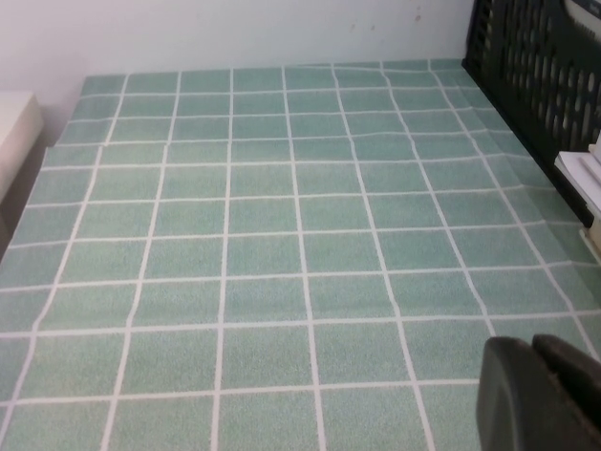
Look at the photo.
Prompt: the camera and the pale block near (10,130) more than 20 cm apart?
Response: Yes.

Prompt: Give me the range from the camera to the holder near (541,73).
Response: 45.8 cm.

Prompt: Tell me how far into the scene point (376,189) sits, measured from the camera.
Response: 43.4 cm.

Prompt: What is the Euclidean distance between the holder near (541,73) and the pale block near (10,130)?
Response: 43.7 cm.

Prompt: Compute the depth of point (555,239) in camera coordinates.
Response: 38.8 cm.

